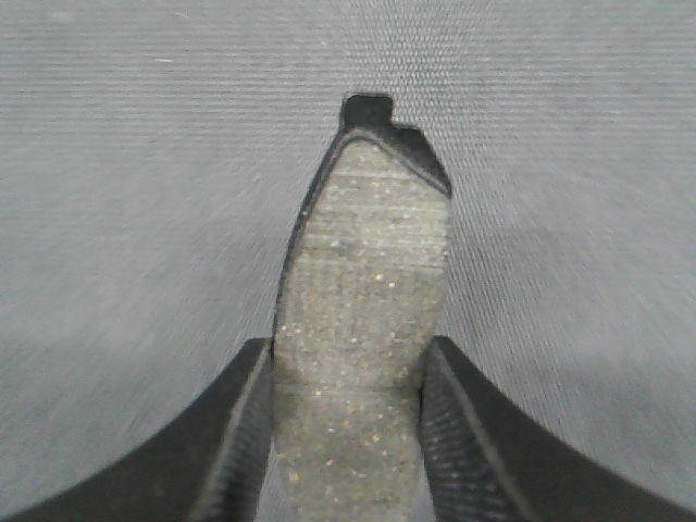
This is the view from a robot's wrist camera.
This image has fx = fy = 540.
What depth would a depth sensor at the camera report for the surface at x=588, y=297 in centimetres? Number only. 17.3
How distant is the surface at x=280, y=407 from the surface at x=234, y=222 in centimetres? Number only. 8.0
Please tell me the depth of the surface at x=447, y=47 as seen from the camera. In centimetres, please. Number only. 17.7
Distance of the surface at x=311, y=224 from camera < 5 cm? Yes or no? No
